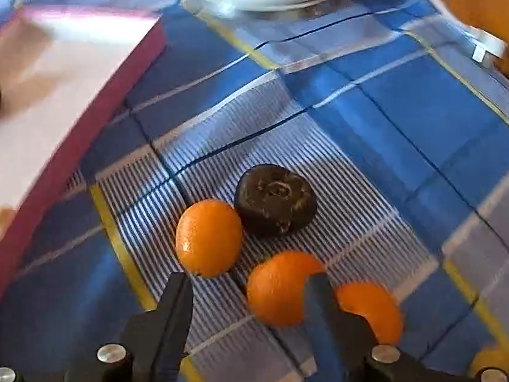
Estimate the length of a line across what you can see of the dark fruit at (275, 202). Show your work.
Real size ≈ 4.3 cm
Edges: (257, 165), (290, 232)
Size in the image = √((290 − 257)² + (232 − 165)²) = 75 px
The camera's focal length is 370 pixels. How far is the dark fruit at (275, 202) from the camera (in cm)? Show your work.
Depth = focal length × real size / size in the image = 370 × 4.3 / 75 = 21.2 cm
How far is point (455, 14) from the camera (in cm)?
33.8
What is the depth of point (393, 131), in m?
0.255
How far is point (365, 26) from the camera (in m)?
0.329
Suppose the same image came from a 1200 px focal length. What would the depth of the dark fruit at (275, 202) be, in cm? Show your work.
Depth = focal length × real size / size in the image = 1200 × 4.3 / 75 = 68.8 cm
